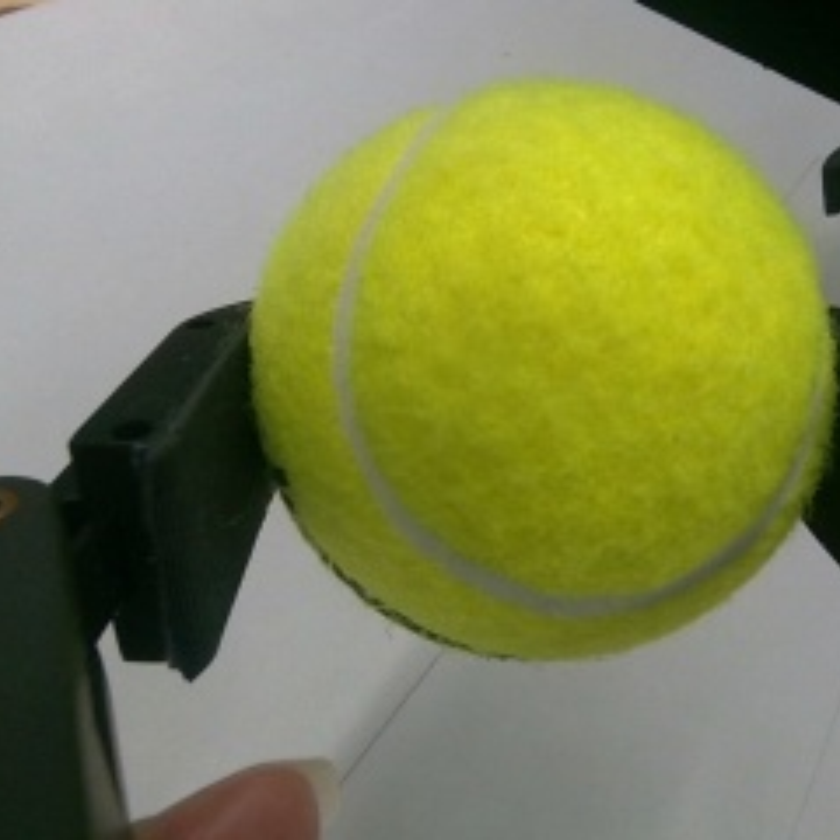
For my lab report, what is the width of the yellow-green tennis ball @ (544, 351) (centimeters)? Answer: 6.6 cm
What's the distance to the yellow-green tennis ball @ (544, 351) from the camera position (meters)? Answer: 0.074 m
